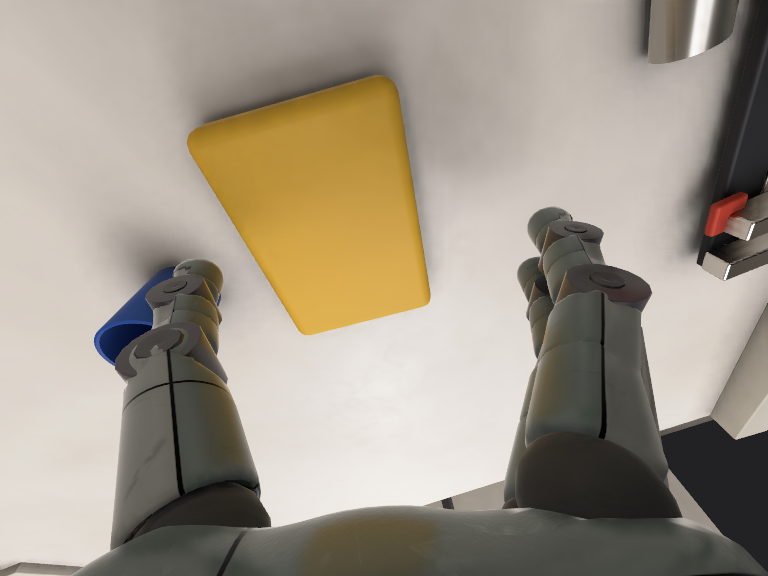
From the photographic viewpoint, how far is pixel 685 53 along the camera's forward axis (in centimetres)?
13.1

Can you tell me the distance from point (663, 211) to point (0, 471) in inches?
26.66

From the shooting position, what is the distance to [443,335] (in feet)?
0.874

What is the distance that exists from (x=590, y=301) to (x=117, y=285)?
258mm

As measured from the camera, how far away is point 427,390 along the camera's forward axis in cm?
32.1

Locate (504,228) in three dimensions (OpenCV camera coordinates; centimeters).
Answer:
(8.5, -4.2, 20.4)

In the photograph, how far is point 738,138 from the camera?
6.64 inches

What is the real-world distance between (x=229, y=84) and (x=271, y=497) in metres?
0.541

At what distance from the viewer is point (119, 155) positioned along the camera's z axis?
148mm

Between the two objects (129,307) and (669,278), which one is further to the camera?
(669,278)

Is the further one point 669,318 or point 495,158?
point 669,318

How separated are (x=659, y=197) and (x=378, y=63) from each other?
21.3 cm

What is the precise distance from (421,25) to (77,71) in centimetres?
15.3

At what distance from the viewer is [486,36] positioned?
137 millimetres

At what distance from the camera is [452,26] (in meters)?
0.133

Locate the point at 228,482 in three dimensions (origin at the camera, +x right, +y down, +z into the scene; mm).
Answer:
(-28, 35, 52)

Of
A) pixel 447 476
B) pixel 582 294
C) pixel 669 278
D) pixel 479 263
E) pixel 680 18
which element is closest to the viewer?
pixel 582 294

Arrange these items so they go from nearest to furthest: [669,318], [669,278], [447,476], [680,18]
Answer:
1. [680,18]
2. [669,278]
3. [669,318]
4. [447,476]

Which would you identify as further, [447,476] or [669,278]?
[447,476]

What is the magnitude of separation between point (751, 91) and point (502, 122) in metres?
0.130

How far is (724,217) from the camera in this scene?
189mm

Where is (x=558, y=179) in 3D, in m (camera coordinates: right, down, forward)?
(0.112, -0.070, 0.186)

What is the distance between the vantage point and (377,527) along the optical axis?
33 mm
